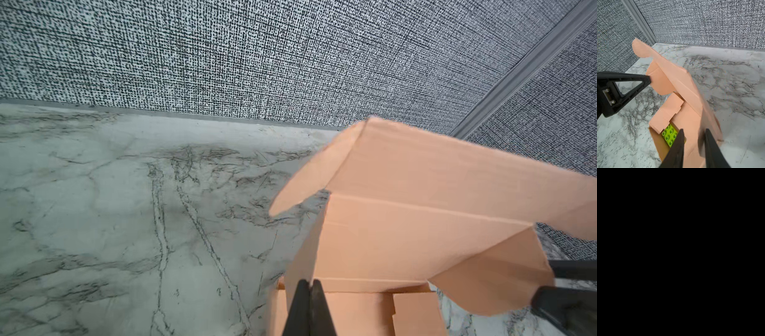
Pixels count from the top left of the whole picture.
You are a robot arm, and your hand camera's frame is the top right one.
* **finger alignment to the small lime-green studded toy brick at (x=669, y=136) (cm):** left by 5 / down by 10
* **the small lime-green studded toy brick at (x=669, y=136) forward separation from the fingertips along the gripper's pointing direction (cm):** 7
